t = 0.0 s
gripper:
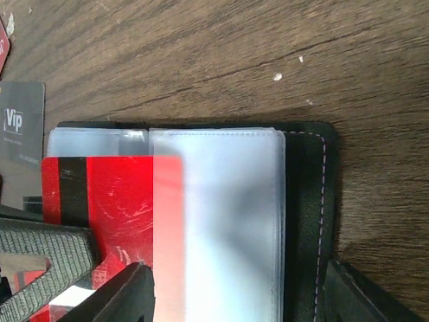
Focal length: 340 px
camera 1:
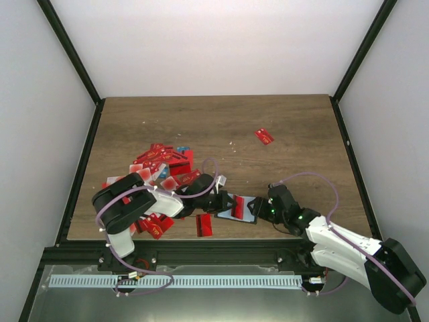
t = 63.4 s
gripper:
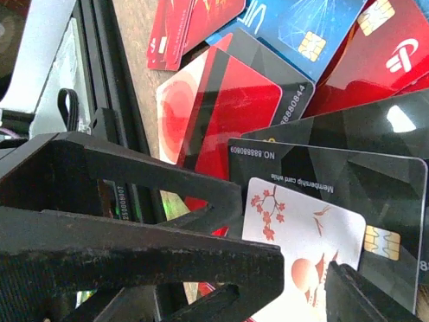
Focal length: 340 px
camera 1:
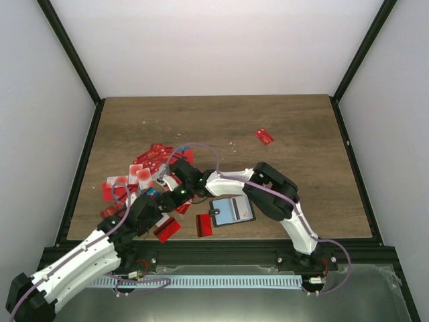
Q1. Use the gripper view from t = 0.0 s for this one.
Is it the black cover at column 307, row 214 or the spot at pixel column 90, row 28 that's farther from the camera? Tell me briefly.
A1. The spot at pixel column 90, row 28, it's more distant.

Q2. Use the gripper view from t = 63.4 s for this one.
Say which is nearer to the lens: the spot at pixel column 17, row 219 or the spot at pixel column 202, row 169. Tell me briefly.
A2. Pretty sure it's the spot at pixel column 17, row 219.

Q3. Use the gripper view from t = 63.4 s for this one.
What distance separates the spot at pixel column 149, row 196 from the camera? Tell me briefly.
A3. About 241 mm.

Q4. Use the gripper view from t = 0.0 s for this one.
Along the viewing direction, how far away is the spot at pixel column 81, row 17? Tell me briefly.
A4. The depth is 178 mm.

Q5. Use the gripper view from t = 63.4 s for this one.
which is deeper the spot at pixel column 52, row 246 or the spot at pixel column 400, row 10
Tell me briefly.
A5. The spot at pixel column 400, row 10 is more distant.

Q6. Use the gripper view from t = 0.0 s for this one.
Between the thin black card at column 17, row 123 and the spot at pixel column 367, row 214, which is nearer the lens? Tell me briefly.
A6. The spot at pixel column 367, row 214 is closer to the camera.

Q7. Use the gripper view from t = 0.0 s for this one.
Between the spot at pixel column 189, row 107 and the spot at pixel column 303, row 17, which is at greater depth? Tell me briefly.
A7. That's the spot at pixel column 189, row 107.

